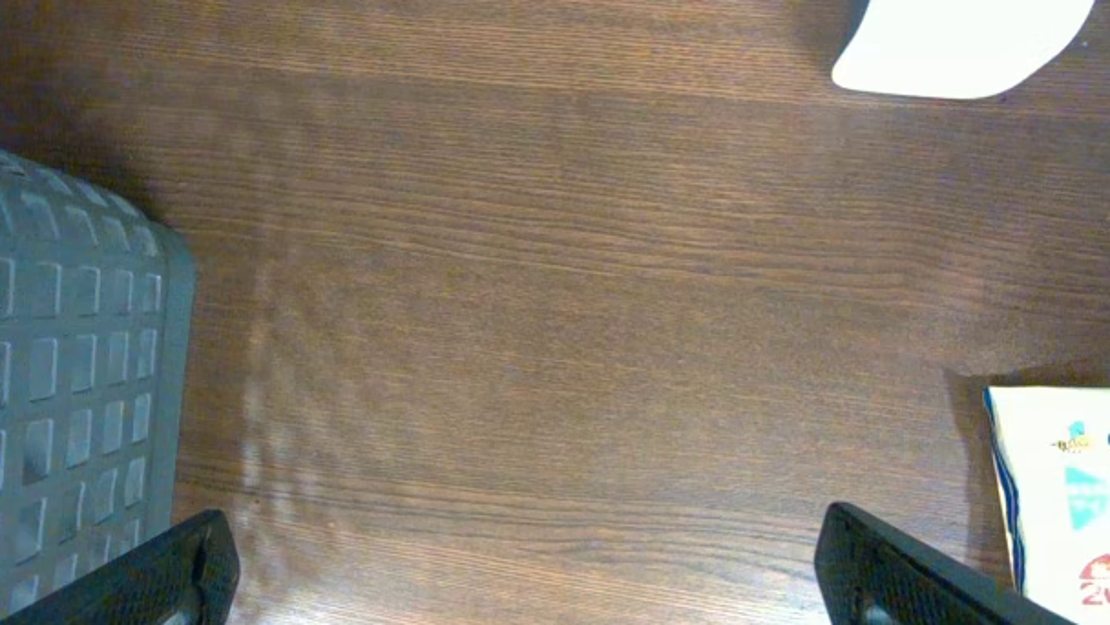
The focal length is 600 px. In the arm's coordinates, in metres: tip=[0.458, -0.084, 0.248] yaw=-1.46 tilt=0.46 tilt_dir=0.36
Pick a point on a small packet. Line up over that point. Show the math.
Small packet: at (1050, 421)
Going straight down, the gripper lands at: (583, 383)
Gap right in the picture ~ 0.237 m
Gap up in the picture ~ -0.012 m
Picture right, in the arm's axes = (cos(yaw), sin(yaw)) = (cos(-1.46), sin(-1.46)) = (0.111, -0.994)
Picture up, in the arm's axes = (-sin(yaw), cos(yaw)) = (0.994, 0.111)
Move = gap right * picture right + gap up * picture up = 0.237 * (0.111, -0.994) + (-0.012) * (0.994, 0.111) = (0.014, -0.237) m
Target = tip + move = (0.458, -0.084) + (0.014, -0.237) = (0.472, -0.321) m
Distance to move = sqrt(0.014**2 + (-0.237)**2) = 0.237 m
Lined up before the move (within 0.02 m)? 0.237 >= 0.02, so no
